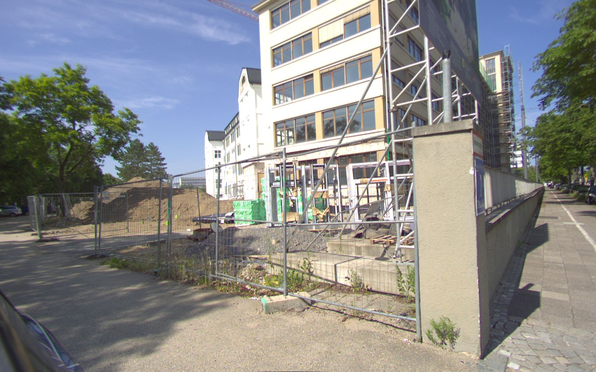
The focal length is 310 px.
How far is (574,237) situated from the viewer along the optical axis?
8.20m

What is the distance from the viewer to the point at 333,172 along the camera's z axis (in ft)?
38.1

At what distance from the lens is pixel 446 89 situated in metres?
2.87

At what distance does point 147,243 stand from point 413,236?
31.2 feet

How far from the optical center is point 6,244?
13.1 metres

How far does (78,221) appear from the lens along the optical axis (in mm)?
22806

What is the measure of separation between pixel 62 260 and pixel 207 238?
413 cm

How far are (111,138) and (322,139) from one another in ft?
54.6

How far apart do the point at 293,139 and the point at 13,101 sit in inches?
952

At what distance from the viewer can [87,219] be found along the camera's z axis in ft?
84.2

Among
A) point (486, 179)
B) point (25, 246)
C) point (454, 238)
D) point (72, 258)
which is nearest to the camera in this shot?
point (486, 179)

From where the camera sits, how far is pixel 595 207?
1874cm

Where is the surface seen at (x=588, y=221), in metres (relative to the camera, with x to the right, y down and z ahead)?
(11.15, 1.36, 11.69)

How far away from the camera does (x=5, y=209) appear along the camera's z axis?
40433mm

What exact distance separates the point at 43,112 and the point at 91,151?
13.4 feet

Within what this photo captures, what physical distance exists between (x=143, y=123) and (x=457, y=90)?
2681cm

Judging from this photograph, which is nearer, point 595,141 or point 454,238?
point 454,238

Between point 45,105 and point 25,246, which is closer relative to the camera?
point 25,246

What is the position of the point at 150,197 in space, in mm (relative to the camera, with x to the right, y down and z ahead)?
(-11059, 958, 24022)

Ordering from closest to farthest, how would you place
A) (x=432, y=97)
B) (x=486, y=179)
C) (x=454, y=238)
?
(x=486, y=179)
(x=432, y=97)
(x=454, y=238)

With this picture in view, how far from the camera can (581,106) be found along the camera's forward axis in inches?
850

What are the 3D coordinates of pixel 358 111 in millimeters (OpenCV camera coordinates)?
(1033, -1138, 4912)

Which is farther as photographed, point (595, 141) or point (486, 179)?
point (595, 141)
